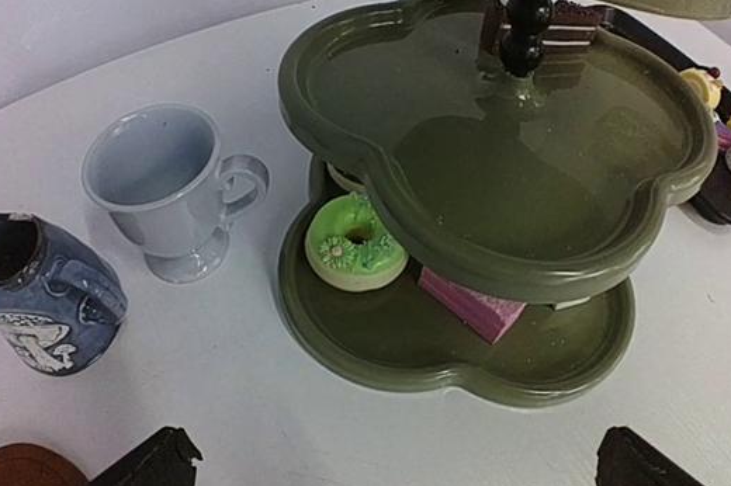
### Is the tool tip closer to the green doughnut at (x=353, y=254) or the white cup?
green doughnut

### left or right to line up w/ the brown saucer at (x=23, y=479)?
left

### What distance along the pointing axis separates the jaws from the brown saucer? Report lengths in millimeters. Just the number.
47

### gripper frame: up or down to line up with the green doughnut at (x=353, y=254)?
down

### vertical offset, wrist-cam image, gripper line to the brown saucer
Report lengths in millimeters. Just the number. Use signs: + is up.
-140

